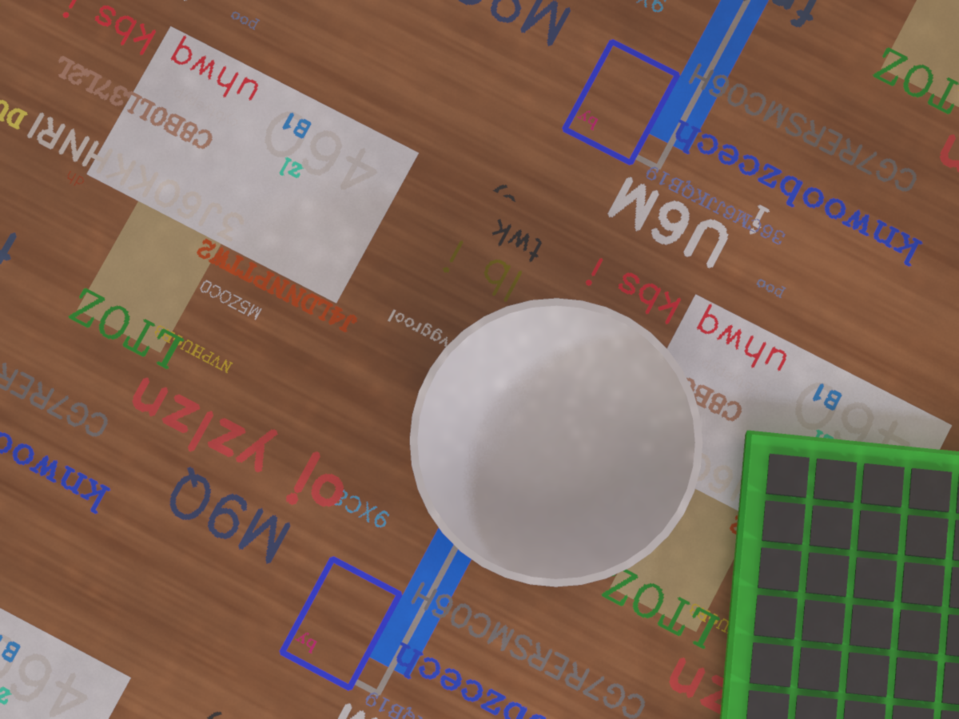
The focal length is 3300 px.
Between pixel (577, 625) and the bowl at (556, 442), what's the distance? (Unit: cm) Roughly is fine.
7
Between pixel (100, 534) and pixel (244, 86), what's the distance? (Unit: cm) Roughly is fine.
20
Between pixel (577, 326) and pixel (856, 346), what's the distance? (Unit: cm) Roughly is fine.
12
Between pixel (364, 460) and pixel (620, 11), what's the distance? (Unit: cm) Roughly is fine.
22
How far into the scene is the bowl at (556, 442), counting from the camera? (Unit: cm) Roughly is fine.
133
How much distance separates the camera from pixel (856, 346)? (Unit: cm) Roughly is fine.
135
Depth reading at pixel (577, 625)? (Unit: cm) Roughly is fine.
132
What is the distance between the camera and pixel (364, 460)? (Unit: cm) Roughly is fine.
134
